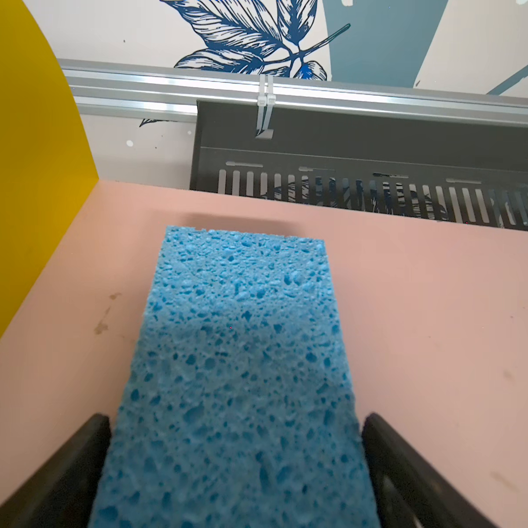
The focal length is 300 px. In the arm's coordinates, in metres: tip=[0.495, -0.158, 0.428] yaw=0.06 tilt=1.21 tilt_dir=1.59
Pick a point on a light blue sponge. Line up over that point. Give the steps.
Light blue sponge: at (237, 347)
Where the gripper would land: (234, 426)
Gap right in the picture ~ 0.000 m
Gap up in the picture ~ 0.021 m
Picture right, in the arm's axes = (cos(yaw), sin(yaw)) = (cos(0.06), sin(0.06)) = (0.998, 0.060)
Picture up, in the arm's axes = (-sin(yaw), cos(yaw)) = (-0.060, 0.998)
Move = gap right * picture right + gap up * picture up = 0.000 * (0.998, 0.060) + 0.021 * (-0.060, 0.998) = (-0.001, 0.021) m
Target = tip + move = (0.495, -0.158) + (-0.001, 0.021) = (0.494, -0.137) m
Length of the move = sqrt((-0.001)**2 + 0.021**2) = 0.021 m
Already lined up (within 0.02 m)? 0.021 >= 0.02, so no
